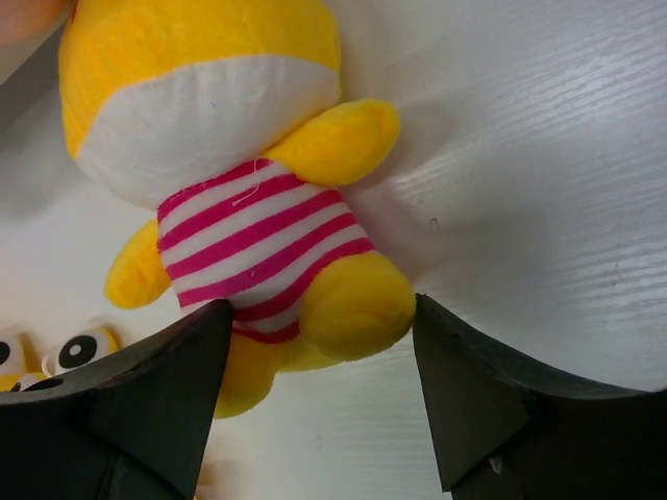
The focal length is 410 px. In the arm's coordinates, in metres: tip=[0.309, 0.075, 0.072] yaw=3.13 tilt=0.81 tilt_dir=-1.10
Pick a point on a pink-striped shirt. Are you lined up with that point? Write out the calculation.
Pink-striped shirt: pixel (248, 234)
Where the gripper would land if lowered straight down: (321, 306)
Offset right in the picture ~ -0.018 m
Offset up in the picture ~ 0.028 m
Picture right, in the arm's axes = (cos(yaw), sin(yaw)) = (cos(3.13), sin(3.13)) = (-1.000, 0.012)
Picture up, in the arm's axes = (-sin(yaw), cos(yaw)) = (-0.012, -1.000)
Move = offset right * picture right + offset up * picture up = -0.018 * (-1.000, 0.012) + 0.028 * (-0.012, -1.000) = (0.018, -0.028) m
Target = tip + move = (0.309, 0.075) + (0.018, -0.028) = (0.327, 0.047) m
Distance to move = sqrt(0.018**2 + (-0.028)**2) = 0.033 m
Lined up (within 0.02 m)? 0.033 >= 0.02, so no
